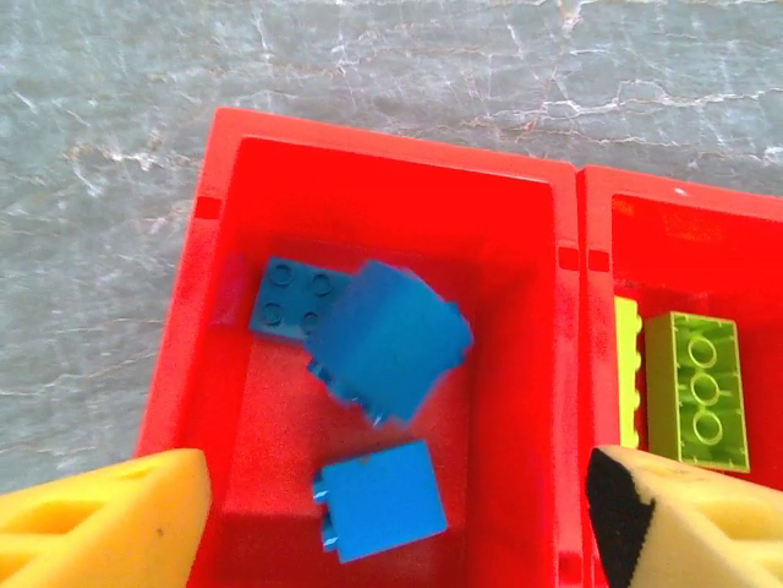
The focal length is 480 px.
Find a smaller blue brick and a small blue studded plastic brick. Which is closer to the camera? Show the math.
Smaller blue brick: at (297, 293), depth ≈ 19.3 cm
Small blue studded plastic brick: at (382, 496), depth ≈ 16.7 cm
Comparison: 16.7 < 19.3
Answer: small blue studded plastic brick
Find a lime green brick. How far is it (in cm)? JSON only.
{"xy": [694, 379], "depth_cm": 20.4}
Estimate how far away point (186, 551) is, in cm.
9.1
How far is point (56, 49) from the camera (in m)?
0.232
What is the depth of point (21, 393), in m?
0.191
